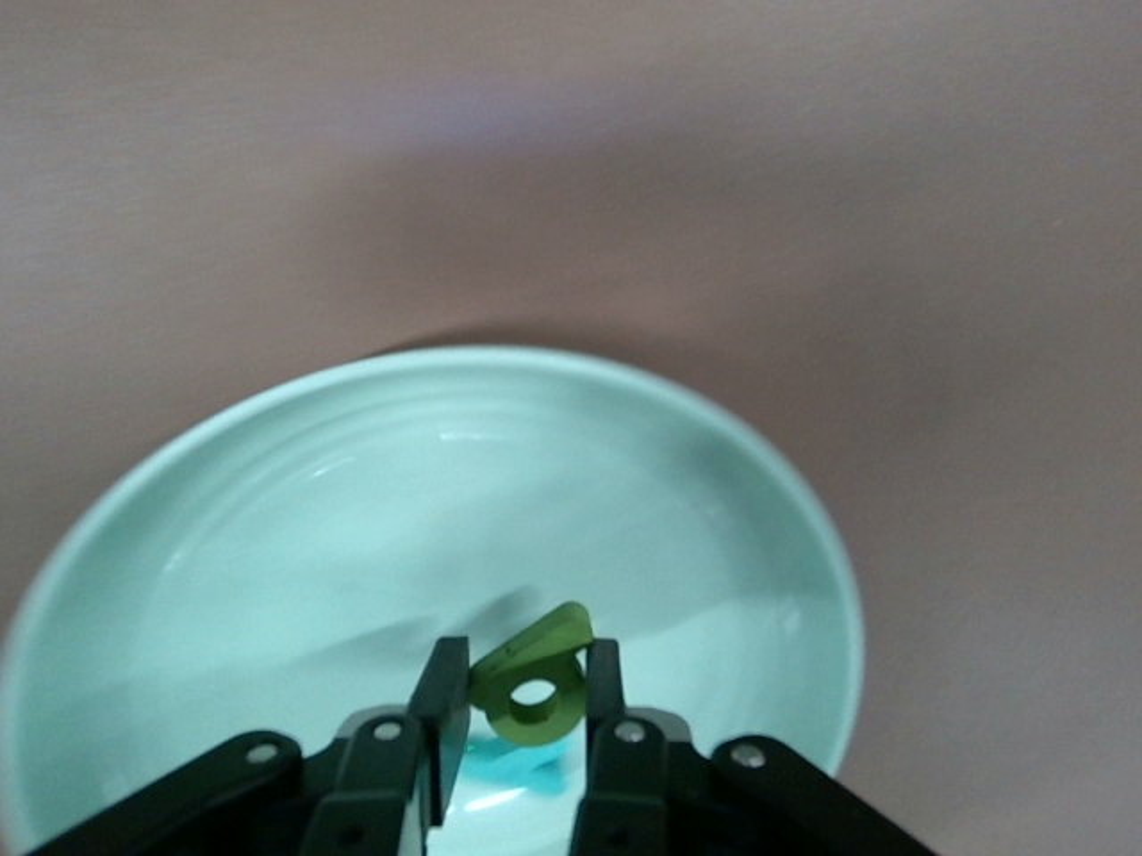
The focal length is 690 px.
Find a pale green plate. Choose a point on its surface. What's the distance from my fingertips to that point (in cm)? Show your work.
Where the fingertips would meet: at (530, 682), depth: about 16.4 cm
Pale green plate: at (268, 578), depth: about 16.1 cm
Forward = object depth - fingertip depth = 16.1 - 16.4 = -0.3 cm
Right of the fingertips: about -6.1 cm
Down from the fingertips: about -2.5 cm
Straight-line distance = sqrt(forward^2 + right^2 + down^2) = sqrt((-0.3)^2 + (-6.1)^2 + (-2.5)^2) = 6.6 cm
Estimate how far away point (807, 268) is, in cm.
16.7
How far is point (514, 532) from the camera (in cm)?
16.9
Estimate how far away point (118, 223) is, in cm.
13.8
